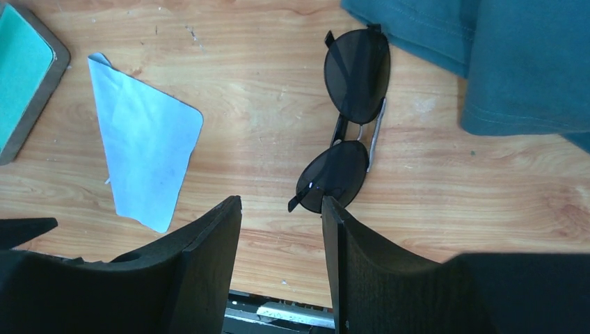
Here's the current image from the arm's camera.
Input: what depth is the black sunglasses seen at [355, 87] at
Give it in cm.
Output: 20
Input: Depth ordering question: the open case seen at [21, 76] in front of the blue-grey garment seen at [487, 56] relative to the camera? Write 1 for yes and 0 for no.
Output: 0
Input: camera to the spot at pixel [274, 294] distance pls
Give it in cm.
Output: 28
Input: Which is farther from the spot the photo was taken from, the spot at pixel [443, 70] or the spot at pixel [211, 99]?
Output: spot at pixel [211, 99]
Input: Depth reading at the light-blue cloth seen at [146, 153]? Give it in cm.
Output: 28
